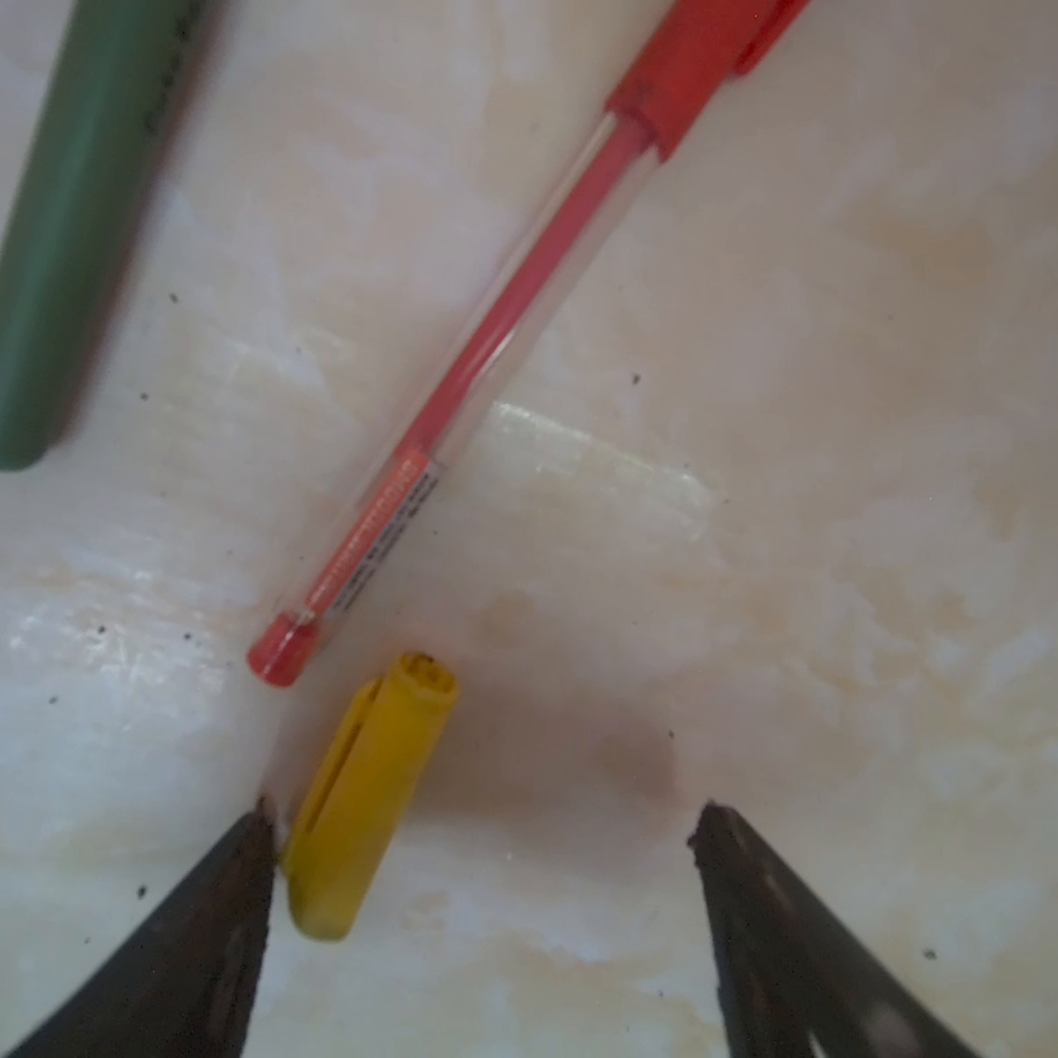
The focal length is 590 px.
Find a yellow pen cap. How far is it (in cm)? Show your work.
Pixel: (364, 796)
Edges: (318, 773), (404, 813)
Apparent span = sqrt((404 - 318)^2 + (813 - 773)^2) = 95 px
Real span: about 1.4 cm
Depth = focal length * real span / apparent span = 590 * 1.4 / 95 = 8.7 cm
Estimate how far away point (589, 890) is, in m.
0.107
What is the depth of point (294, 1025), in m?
0.106
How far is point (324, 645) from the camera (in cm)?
8.9
